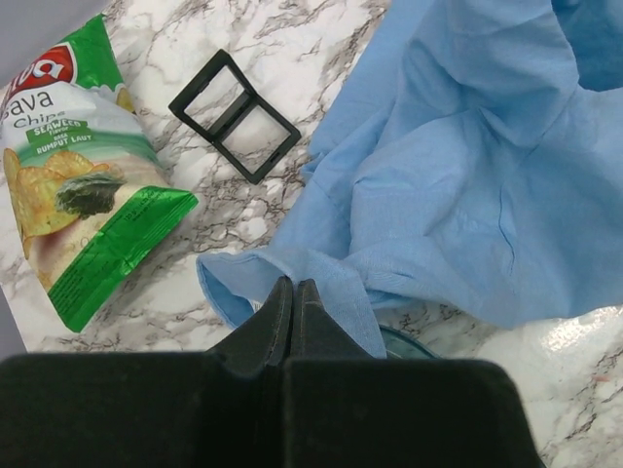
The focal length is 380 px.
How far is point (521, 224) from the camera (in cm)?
28.0
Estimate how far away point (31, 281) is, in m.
0.42
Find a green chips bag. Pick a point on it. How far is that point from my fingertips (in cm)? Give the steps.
Where the fingertips would meet: pixel (297, 286), depth ≈ 14.9 cm
Green chips bag: pixel (78, 185), depth ≈ 30.2 cm
Ahead = object depth - fingertip depth = 30.2 - 14.9 = 15.3 cm
Right of the fingertips ≈ -18.2 cm
Down from the fingertips ≈ -6.1 cm
Straight-line distance = sqrt(ahead^2 + right^2 + down^2) = sqrt(15.3^2 + (-18.2)^2 + (-6.1)^2) = 24.5 cm
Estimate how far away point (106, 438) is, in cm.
3.0
